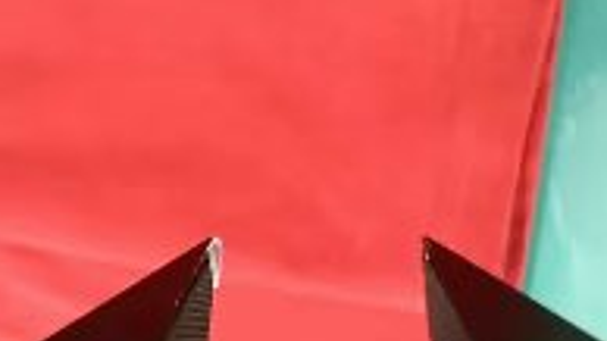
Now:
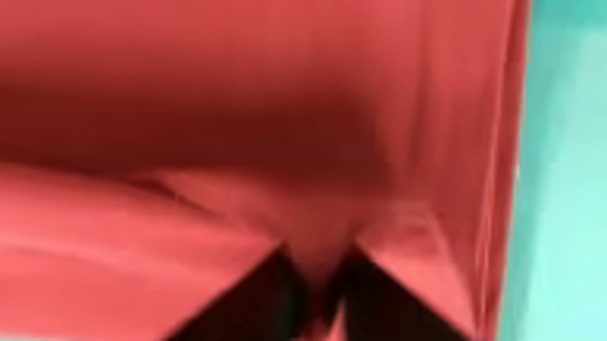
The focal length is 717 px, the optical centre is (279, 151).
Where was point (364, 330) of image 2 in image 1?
on the gripper
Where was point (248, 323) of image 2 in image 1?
on the gripper
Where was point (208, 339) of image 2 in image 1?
on the gripper
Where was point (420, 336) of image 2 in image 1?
on the gripper
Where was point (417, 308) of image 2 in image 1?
on the gripper
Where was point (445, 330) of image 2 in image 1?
on the gripper
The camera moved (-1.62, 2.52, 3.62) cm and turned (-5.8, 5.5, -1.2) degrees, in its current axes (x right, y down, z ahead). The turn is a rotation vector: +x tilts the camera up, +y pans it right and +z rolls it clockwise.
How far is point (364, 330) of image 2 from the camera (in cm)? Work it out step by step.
Same point in image 1: it moves with the camera, so can't triangulate
Depth by eye: about 13.8 cm
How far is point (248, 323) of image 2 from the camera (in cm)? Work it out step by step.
Same point in image 1: it moves with the camera, so can't triangulate
Depth by eye: about 12.0 cm
